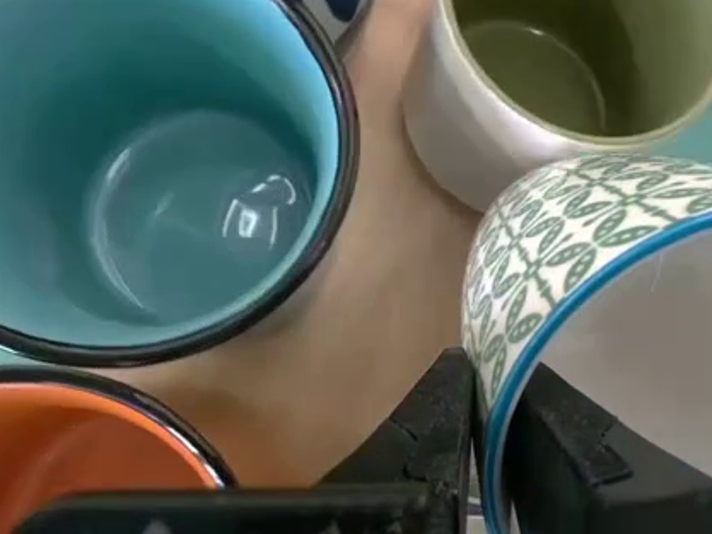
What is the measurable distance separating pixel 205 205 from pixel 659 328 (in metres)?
0.172

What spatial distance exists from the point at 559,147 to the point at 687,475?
0.405ft

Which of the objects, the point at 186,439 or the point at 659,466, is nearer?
the point at 659,466

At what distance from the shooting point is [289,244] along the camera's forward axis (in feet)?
0.747

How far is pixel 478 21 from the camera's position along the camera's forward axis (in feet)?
0.835

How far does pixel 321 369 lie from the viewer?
228 millimetres

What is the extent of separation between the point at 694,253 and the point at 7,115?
0.186m

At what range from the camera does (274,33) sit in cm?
16.0

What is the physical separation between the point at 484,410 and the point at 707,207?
0.044 m

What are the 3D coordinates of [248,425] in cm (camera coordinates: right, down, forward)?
(-4.1, 6.2, 22.3)

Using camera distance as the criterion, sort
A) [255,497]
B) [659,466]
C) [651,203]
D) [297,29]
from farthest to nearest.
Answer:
1. [297,29]
2. [651,203]
3. [659,466]
4. [255,497]

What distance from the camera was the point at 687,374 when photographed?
12.5 cm

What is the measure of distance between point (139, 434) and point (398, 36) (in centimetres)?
19.7

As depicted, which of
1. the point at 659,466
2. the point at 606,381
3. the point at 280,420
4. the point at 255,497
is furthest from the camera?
the point at 280,420

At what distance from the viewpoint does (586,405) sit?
75 millimetres

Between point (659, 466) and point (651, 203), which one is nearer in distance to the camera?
point (659, 466)

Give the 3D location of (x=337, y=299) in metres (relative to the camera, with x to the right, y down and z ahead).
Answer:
(-0.007, 0.014, 0.233)

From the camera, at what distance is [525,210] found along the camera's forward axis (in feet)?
0.366

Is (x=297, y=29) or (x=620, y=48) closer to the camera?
(x=297, y=29)

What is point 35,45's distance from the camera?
6.52 inches

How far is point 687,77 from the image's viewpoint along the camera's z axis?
0.582 feet

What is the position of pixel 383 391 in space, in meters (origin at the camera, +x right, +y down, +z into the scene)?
(0.012, 0.051, 0.226)

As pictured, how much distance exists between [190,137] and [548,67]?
167 millimetres
